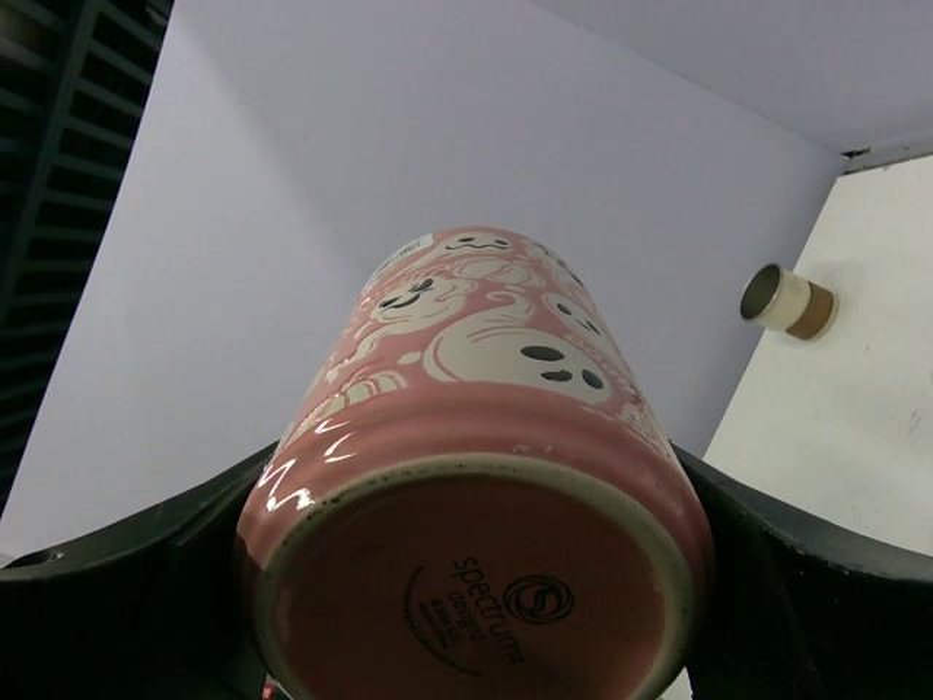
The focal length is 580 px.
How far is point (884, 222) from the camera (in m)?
0.64
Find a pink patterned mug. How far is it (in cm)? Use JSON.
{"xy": [474, 521], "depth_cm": 7.8}
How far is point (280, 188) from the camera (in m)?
0.80
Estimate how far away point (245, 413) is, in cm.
85.8
